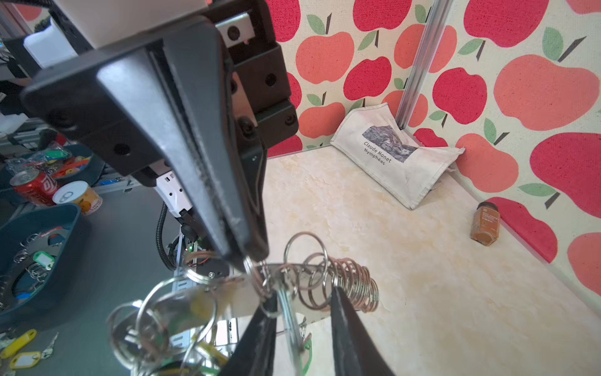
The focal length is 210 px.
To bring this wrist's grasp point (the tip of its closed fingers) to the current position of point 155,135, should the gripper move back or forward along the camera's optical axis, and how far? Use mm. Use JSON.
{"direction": "back", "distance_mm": 25}

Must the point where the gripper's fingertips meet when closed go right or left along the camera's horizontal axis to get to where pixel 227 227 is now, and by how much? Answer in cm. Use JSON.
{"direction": "left", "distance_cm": 2.0}

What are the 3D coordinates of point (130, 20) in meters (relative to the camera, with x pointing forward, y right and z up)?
(0.090, -0.075, 0.064)

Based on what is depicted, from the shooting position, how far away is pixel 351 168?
715 millimetres

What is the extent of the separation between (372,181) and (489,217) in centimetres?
30.1

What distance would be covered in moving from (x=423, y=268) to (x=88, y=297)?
2.451 ft

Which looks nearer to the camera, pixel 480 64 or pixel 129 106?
pixel 129 106

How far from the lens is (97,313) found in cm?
43.7

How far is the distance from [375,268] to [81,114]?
0.532 m

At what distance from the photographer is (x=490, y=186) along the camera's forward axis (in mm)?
618

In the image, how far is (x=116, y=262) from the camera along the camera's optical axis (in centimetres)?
50.5

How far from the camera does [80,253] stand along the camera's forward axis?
511 millimetres

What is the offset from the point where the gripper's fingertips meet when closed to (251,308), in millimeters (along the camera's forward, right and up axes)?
(18, -27, -14)

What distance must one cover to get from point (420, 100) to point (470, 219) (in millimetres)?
437

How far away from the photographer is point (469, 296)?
0.454m

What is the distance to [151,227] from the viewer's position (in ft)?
1.873

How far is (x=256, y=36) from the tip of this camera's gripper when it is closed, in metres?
0.123

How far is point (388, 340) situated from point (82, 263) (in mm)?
706

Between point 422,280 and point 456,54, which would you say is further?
point 456,54

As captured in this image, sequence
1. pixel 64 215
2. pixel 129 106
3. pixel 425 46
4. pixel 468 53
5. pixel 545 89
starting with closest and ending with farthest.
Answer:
pixel 129 106 → pixel 545 89 → pixel 64 215 → pixel 468 53 → pixel 425 46

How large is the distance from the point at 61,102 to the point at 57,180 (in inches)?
32.68

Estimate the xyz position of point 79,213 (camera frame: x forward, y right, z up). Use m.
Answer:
(0.521, -0.554, -0.080)

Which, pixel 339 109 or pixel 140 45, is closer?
pixel 140 45

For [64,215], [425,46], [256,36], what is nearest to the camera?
[256,36]

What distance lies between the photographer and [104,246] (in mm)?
534

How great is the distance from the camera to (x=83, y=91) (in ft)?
0.257

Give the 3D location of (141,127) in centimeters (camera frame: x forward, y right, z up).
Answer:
(7.1, -5.4, 1.6)
